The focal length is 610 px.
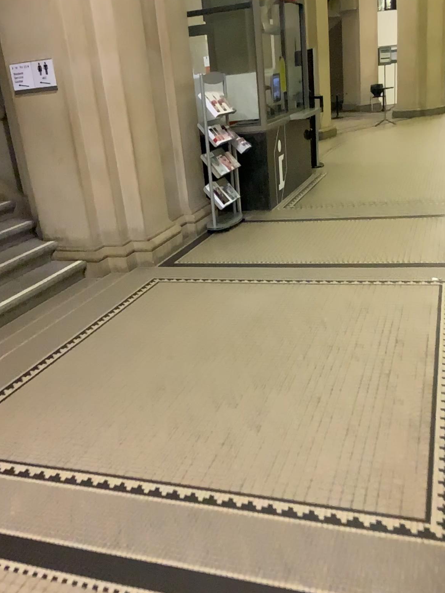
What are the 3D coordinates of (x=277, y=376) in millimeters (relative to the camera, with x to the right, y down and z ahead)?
(297, 437, 3307)

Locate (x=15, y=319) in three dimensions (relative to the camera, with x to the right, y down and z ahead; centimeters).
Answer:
(-153, 17, 450)

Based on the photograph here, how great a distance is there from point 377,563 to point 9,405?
212 cm

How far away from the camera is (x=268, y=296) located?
4.51m

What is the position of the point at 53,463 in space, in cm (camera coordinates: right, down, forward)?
(-76, 75, 272)

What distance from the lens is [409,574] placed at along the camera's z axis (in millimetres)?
1931

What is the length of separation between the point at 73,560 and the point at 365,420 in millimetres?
1416

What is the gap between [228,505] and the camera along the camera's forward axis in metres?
2.34

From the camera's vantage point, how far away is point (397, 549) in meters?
2.04

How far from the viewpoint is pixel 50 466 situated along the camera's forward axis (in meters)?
2.70

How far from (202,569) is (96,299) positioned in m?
3.03

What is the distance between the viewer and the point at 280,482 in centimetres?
244

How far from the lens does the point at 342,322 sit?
3927 millimetres

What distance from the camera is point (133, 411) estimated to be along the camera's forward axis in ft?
10.2

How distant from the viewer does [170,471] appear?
2.58 metres

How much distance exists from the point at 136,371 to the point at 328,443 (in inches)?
51.9
